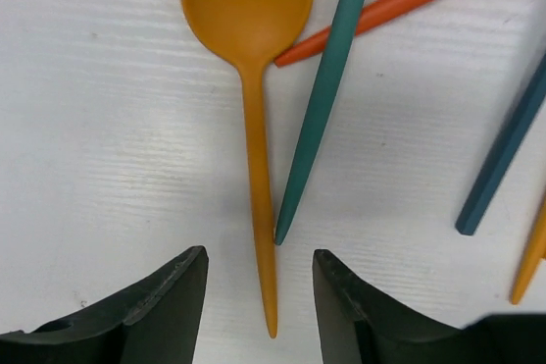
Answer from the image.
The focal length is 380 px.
Question: If a scanner swept across the photo starting from its left edge, which would it reach first, the teal handle at (332, 63) or the orange spoon at (245, 15)?
Answer: the orange spoon

Question: To slide the orange spoon at (245, 15) until it touches the teal handle at (332, 63), which way, right or left, must the orange spoon at (245, 15) be pushed as seen in the image?
Answer: right

